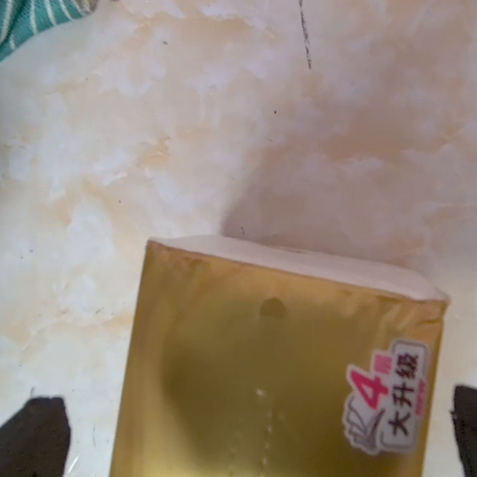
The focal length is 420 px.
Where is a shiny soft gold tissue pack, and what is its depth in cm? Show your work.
Position in the image: (281, 373)
Edges: (121, 399), (424, 443)
Span in the image = √((424 − 121)² + (443 − 399)²) = 306 px
True span ≈ 7.9 cm
Distance = focal length × true span / span in the image = 420 × 7.9 / 306 = 10.8 cm
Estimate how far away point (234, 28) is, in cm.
19.8
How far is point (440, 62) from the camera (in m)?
0.179
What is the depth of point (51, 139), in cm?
21.1
